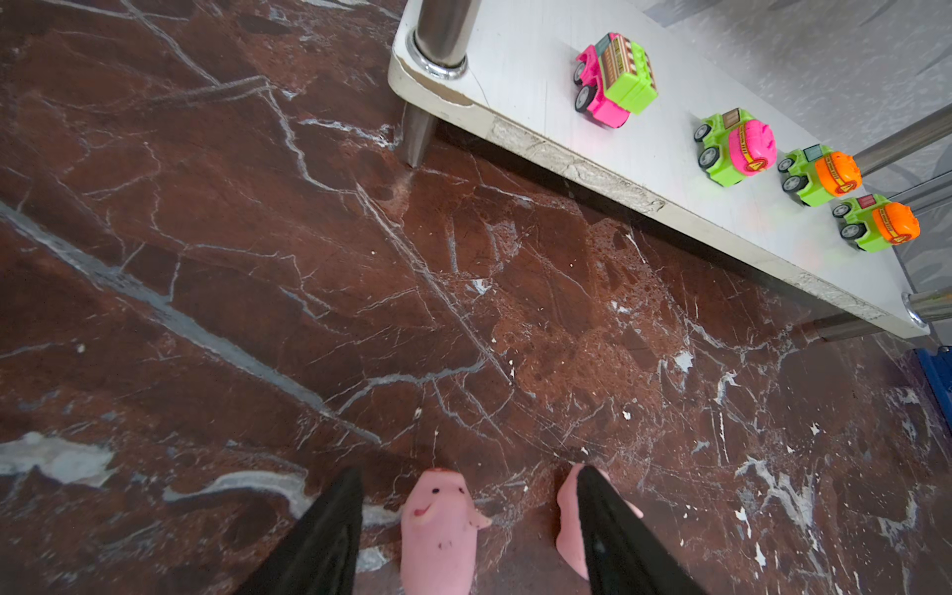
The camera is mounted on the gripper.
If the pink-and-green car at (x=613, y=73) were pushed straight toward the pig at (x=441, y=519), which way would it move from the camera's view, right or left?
left
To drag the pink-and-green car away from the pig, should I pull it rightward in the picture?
yes
